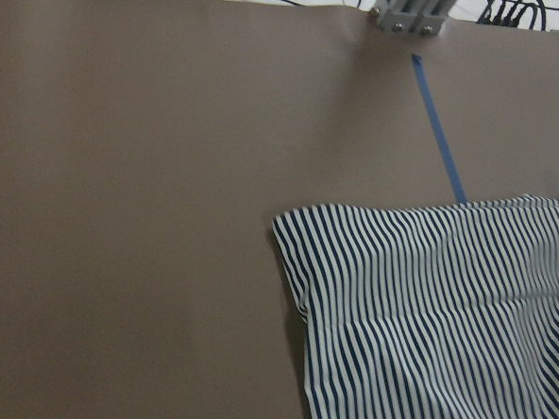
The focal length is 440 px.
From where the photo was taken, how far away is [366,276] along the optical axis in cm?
31.1

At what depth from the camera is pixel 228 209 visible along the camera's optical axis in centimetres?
31.4

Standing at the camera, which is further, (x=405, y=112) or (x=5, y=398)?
(x=405, y=112)

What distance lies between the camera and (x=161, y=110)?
1.105 feet

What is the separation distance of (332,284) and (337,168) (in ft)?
0.328

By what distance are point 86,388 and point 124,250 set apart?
0.084 m

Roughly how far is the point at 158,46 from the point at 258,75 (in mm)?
85

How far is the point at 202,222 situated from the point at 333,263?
0.096m

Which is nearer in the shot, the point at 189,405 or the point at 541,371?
the point at 189,405

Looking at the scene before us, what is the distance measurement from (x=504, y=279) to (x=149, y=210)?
27.4cm

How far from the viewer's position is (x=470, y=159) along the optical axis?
1.287ft

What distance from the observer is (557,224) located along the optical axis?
382 mm

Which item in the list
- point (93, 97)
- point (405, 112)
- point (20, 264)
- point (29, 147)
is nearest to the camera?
point (20, 264)

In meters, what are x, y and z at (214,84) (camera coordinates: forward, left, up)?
(0.360, 0.053, 0.102)

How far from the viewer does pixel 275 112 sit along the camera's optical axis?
0.363 metres

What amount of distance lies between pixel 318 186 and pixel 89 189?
0.540 feet

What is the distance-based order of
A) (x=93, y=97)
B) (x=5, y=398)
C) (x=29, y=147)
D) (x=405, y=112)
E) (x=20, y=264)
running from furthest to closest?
(x=405, y=112), (x=93, y=97), (x=29, y=147), (x=20, y=264), (x=5, y=398)

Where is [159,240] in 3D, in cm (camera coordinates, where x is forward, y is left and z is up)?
(29.2, 8.0, -2.0)

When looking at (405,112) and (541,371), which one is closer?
(541,371)

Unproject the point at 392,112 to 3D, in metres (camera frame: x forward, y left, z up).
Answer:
(0.394, -0.101, 0.087)

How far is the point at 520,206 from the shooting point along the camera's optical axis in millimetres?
380

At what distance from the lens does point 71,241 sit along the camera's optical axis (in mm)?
278

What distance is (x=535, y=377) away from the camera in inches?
12.12
